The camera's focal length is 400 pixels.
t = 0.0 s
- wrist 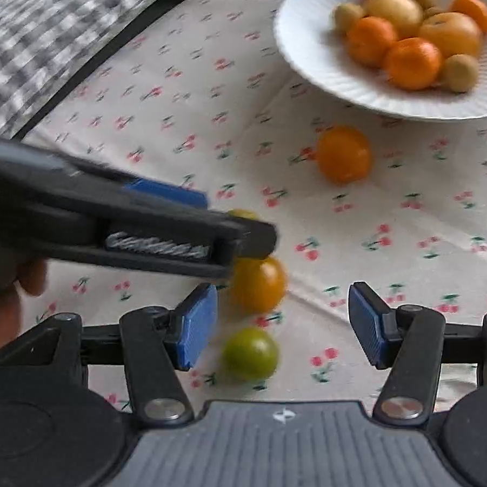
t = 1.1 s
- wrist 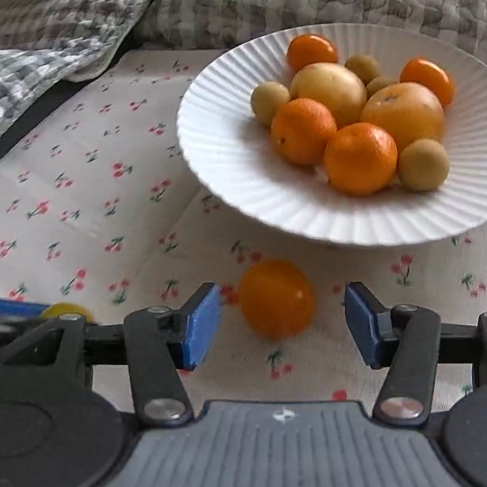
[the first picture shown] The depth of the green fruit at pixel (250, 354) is 18.0 centimeters.
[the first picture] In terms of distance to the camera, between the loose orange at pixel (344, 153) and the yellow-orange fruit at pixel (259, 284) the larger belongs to the loose orange.
